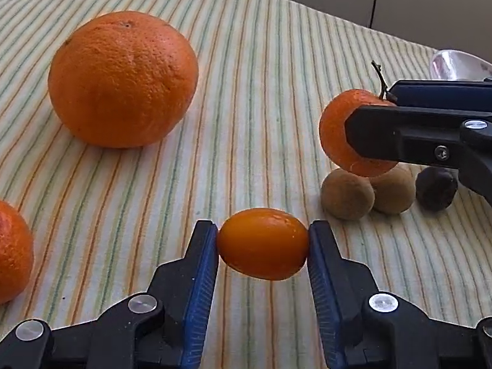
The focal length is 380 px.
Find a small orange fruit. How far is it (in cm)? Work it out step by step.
Pixel: (264, 243)
Opposite edges: (255, 276), (271, 208)
Apparent span = √((271 − 255)² + (276 − 208)²) = 70 px
Real span ≈ 2.2 cm
Depth = focal length × real span / apparent span = 380 × 2.2 / 70 = 11.9 cm
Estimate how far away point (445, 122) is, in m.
0.11
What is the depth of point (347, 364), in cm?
6.5
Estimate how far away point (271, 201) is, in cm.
17.8
